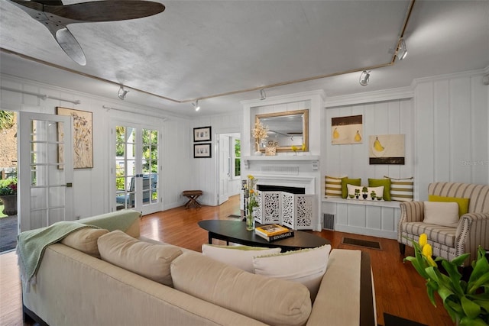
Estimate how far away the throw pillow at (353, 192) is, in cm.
404.7
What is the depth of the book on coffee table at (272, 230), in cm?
244.1
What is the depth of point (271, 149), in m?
4.473
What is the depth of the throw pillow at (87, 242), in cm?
147.7
